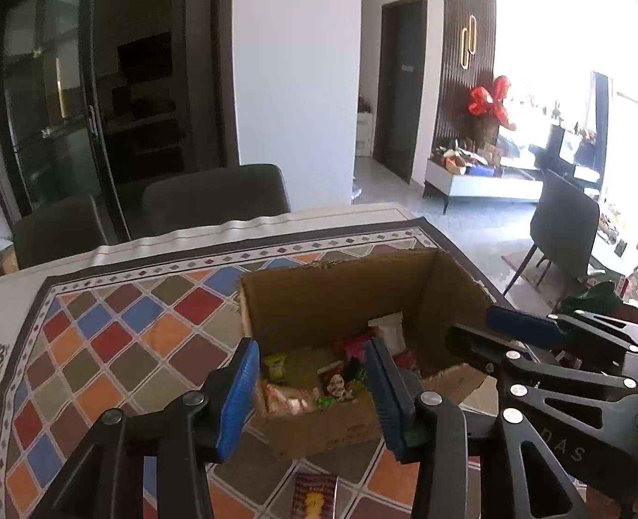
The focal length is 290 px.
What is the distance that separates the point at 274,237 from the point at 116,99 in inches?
130.06

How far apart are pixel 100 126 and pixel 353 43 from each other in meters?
1.305

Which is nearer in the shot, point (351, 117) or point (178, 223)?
point (178, 223)

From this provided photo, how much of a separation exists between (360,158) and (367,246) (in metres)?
3.193

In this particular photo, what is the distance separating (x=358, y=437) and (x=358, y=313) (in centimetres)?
14.8

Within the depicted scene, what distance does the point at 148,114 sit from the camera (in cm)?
251.9

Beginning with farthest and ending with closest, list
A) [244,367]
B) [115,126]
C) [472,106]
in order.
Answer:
[115,126] → [472,106] → [244,367]

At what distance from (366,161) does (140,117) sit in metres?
2.782

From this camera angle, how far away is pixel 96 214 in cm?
62.6

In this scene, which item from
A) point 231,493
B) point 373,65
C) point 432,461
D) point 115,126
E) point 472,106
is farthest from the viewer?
point 373,65

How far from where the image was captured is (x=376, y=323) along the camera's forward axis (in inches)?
13.61

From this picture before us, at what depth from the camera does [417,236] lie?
0.619 m

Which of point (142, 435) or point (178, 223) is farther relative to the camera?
point (178, 223)

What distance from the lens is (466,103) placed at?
6.837 feet

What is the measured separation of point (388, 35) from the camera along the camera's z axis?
2.489 m

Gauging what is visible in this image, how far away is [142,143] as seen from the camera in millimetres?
2567

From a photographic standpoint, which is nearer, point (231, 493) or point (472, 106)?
point (231, 493)

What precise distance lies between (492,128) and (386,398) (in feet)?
9.527

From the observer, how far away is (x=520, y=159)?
258.4cm

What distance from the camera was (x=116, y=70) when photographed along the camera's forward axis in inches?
81.07

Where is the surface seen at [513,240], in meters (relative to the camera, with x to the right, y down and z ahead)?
(1.681, -0.182, 2.056)

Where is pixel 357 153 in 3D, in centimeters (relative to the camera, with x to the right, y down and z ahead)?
(49.5, -135.7, 348.2)

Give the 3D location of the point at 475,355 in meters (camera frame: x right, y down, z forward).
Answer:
(0.082, 0.048, 0.126)
